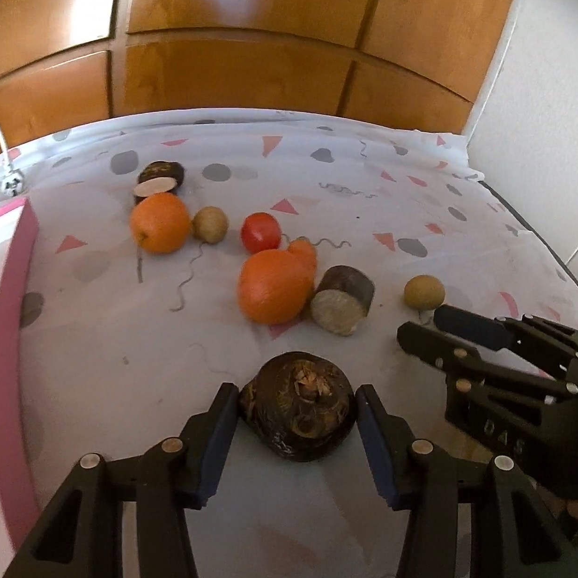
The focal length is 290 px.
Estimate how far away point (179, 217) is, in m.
0.164
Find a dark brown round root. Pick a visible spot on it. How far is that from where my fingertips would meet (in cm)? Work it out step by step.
Where the fingertips would meet: at (294, 388), depth ≈ 13.1 cm
Dark brown round root: at (299, 407), depth ≈ 10.2 cm
Ahead = object depth − fingertip depth = 10.2 − 13.1 = -2.9 cm
Right of the fingertips ≈ 0.2 cm
Down from the fingertips ≈ 0.0 cm
Straight-line distance = √(ahead² + right² + down²) = √((-2.9)² + 0.2² + 0.0²) = 2.9 cm
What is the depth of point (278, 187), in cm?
26.4
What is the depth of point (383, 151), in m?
0.350
